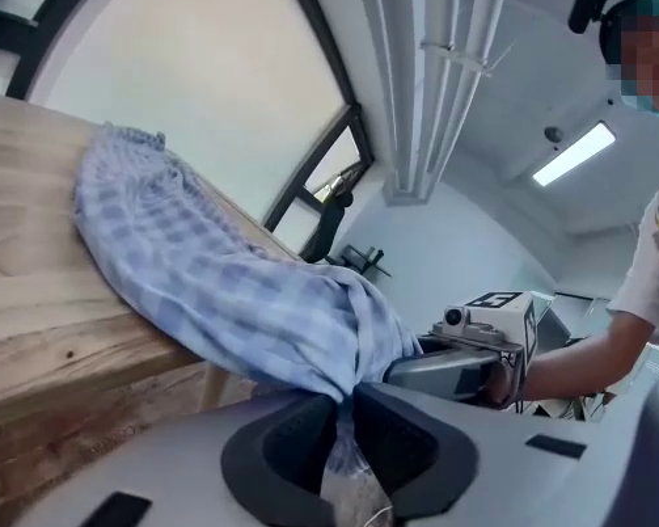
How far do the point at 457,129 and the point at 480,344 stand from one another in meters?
1.835

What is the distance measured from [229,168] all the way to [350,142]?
1421mm

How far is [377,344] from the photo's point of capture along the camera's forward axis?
11.6 cm

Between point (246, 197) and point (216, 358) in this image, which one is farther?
point (246, 197)

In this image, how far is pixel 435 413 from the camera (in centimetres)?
5.7

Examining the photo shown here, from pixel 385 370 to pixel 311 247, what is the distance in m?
1.396

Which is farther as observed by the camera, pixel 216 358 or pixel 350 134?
pixel 350 134

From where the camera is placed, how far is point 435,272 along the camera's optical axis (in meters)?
2.840

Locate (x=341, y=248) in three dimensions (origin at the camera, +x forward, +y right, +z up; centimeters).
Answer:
(283.6, 16.7, 21.8)

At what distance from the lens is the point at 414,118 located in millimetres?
1521

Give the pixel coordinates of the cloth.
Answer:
(212, 278)

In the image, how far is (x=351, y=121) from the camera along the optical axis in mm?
1548

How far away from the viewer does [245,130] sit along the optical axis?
1.048 metres

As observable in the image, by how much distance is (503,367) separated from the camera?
116mm

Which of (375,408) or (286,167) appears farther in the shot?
(286,167)

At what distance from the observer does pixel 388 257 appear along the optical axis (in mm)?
3077

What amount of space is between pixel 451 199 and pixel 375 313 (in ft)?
11.778

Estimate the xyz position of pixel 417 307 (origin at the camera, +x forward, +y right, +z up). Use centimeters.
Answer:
(288.0, 138.0, -67.7)
